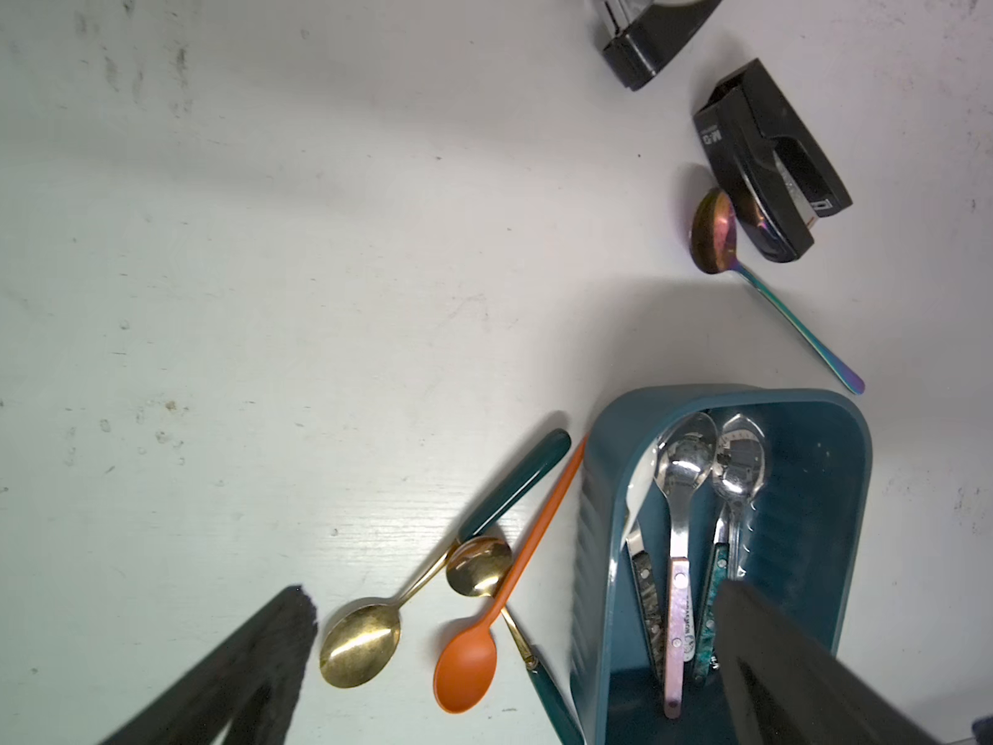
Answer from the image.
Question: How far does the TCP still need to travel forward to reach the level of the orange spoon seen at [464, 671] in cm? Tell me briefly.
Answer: About 8.9cm.

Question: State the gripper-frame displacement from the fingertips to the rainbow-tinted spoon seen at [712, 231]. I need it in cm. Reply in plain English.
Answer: To get to the rainbow-tinted spoon seen at [712, 231]: 11.2cm right, 4.5cm up and 18.7cm forward.

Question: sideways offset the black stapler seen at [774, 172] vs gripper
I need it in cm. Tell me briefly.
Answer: Roughly 14.0cm right.

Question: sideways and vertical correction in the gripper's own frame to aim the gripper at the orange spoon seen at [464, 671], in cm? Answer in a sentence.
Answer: To center the orange spoon seen at [464, 671] on the tool axis, the gripper moves 3.4cm left and 18.6cm down.

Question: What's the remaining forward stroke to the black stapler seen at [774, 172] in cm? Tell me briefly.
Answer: 18.7cm ahead.

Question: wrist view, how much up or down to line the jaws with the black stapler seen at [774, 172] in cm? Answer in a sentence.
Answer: That's 7.4cm up, gripper frame.

